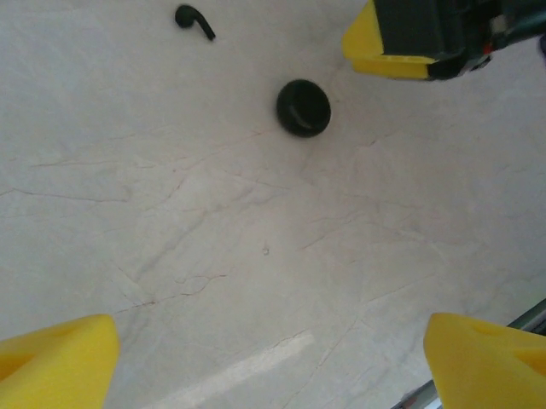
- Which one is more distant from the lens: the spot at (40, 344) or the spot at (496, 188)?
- The spot at (496, 188), I'd say.
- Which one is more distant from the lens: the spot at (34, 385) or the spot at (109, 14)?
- The spot at (109, 14), I'd say.
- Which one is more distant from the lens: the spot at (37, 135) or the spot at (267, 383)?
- The spot at (267, 383), I'd say.
